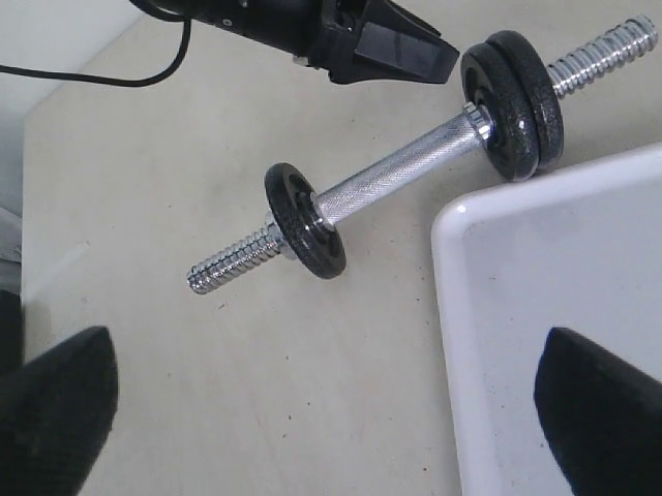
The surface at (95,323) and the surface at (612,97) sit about 48 cm from each other.
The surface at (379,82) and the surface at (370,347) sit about 25 cm from each other.
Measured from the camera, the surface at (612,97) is 35 cm away.
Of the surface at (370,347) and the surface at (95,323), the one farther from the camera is the surface at (95,323).
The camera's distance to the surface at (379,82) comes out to 48 cm.
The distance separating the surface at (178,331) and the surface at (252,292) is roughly 8 cm.
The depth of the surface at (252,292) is 42 cm.
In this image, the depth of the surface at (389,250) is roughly 38 cm.
